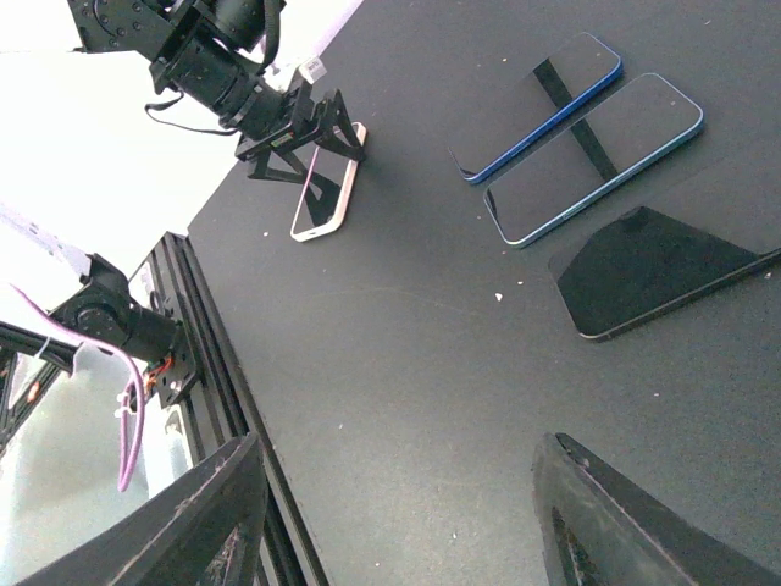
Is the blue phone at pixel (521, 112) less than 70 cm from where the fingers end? Yes
